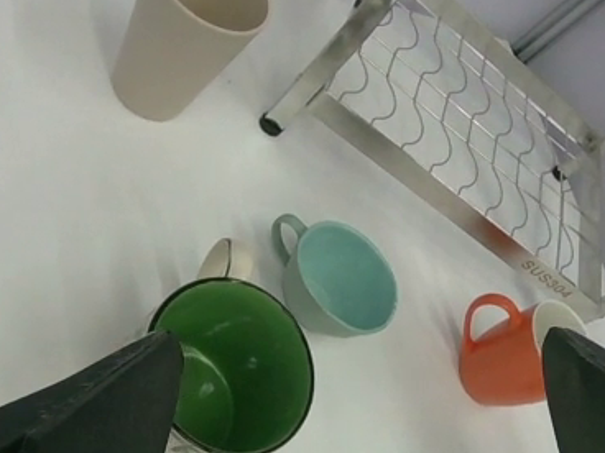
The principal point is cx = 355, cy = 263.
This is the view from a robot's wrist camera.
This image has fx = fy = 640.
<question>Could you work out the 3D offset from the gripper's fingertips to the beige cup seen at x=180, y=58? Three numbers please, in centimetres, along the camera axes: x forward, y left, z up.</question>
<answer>(29.8, 12.4, 16.3)</answer>
